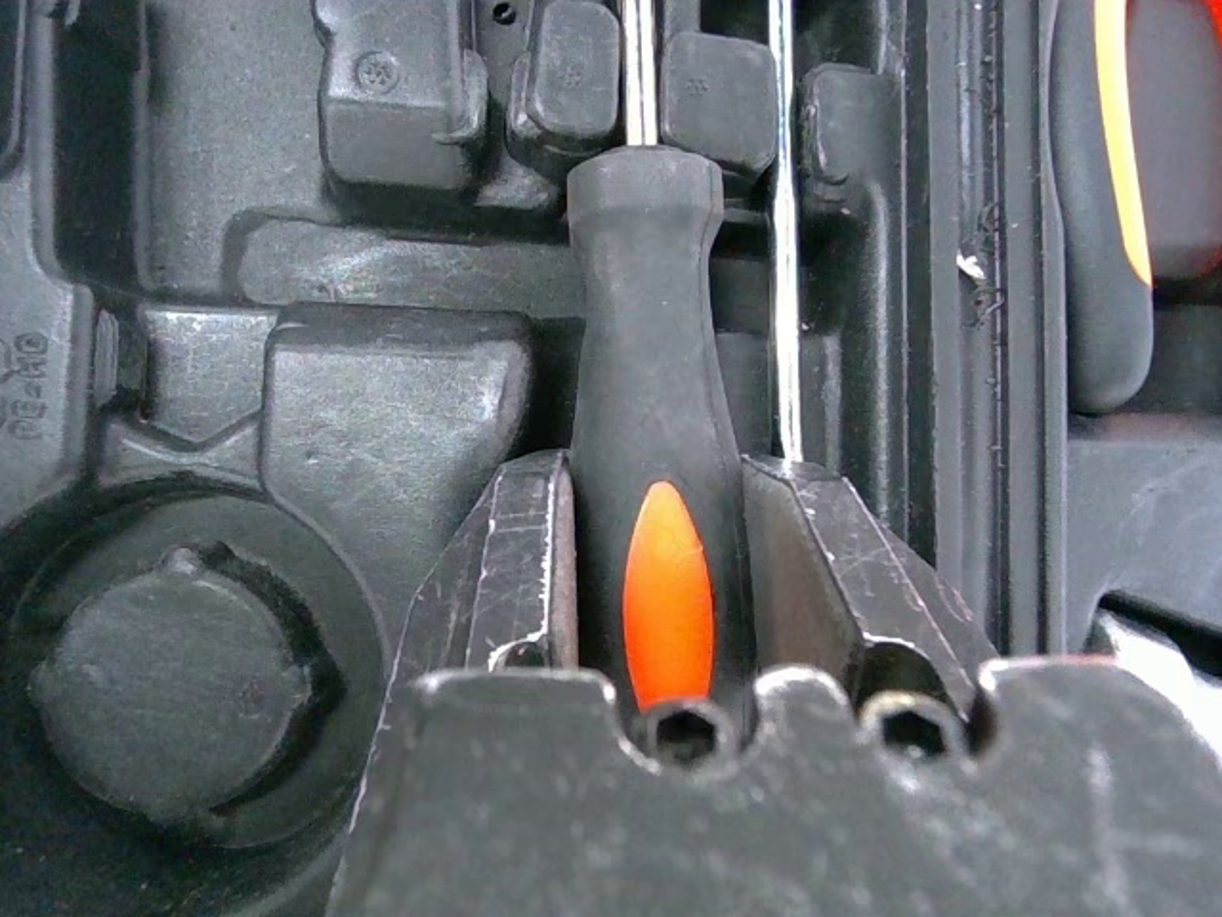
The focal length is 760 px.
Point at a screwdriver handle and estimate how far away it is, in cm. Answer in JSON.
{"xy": [653, 516], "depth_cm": 8.5}
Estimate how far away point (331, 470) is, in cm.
9.5
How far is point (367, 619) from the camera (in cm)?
10.0
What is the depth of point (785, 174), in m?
0.113
